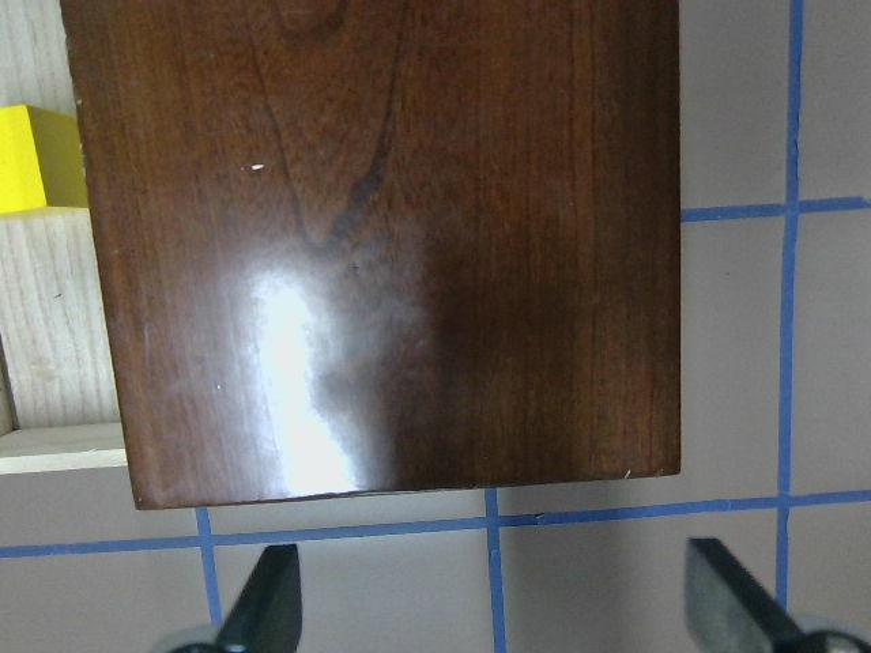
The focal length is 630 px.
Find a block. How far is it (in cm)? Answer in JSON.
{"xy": [41, 153], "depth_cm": 31.5}
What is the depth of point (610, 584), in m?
0.535
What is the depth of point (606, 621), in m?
0.541
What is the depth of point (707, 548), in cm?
13.6
